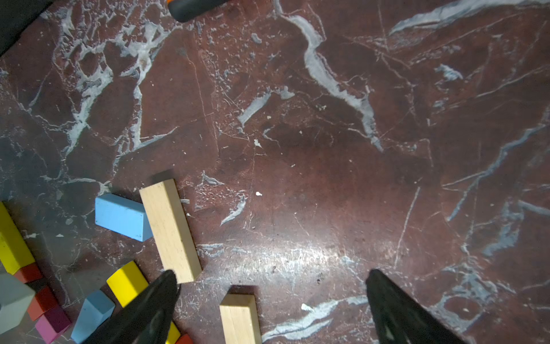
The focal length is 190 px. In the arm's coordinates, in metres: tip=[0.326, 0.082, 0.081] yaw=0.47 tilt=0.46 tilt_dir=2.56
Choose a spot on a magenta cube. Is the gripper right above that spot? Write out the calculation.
Magenta cube: pixel (54, 323)
Going straight down, the gripper lands at: (291, 227)
Offset right in the picture ~ -0.297 m
Offset up in the picture ~ -0.141 m
Picture right, in the arm's axes = (cos(yaw), sin(yaw)) = (cos(0.47), sin(0.47)) = (0.892, 0.453)
Picture up, in the arm's axes = (-sin(yaw), cos(yaw)) = (-0.453, 0.892)
Move = offset right * picture right + offset up * picture up = -0.297 * (0.892, 0.453) + (-0.141) * (-0.453, 0.892) = (-0.201, -0.260) m
New position = tip + move = (0.326, 0.082) + (-0.201, -0.260) = (0.125, -0.178) m
Distance to move = sqrt((-0.201)**2 + (-0.260)**2) = 0.329 m
Lined up (within 0.02 m)? 0.329 >= 0.02, so no
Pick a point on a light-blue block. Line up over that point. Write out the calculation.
Light-blue block: pixel (121, 215)
Going straight down, the gripper lands at: (291, 227)
Offset right in the picture ~ -0.165 m
Offset up in the picture ~ 0.001 m
Picture right, in the arm's axes = (cos(yaw), sin(yaw)) = (cos(0.47), sin(0.47)) = (0.892, 0.453)
Picture up, in the arm's axes = (-sin(yaw), cos(yaw)) = (-0.453, 0.892)
Move = offset right * picture right + offset up * picture up = -0.165 * (0.892, 0.453) + 0.001 * (-0.453, 0.892) = (-0.148, -0.074) m
New position = tip + move = (0.326, 0.082) + (-0.148, -0.074) = (0.178, 0.008) m
Distance to move = sqrt((-0.148)**2 + (-0.074)**2) = 0.165 m
Lined up before moving (within 0.02 m)? 0.165 >= 0.02, so no
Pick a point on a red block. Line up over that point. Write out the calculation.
Red block: pixel (44, 301)
Going straight down, the gripper lands at: (291, 227)
Offset right in the picture ~ -0.314 m
Offset up in the picture ~ -0.119 m
Picture right, in the arm's axes = (cos(yaw), sin(yaw)) = (cos(0.47), sin(0.47)) = (0.892, 0.453)
Picture up, in the arm's axes = (-sin(yaw), cos(yaw)) = (-0.453, 0.892)
Move = offset right * picture right + offset up * picture up = -0.314 * (0.892, 0.453) + (-0.119) * (-0.453, 0.892) = (-0.226, -0.248) m
New position = tip + move = (0.326, 0.082) + (-0.226, -0.248) = (0.100, -0.166) m
Distance to move = sqrt((-0.226)**2 + (-0.248)**2) = 0.336 m
Lined up before moving (within 0.02 m)? 0.336 >= 0.02, so no
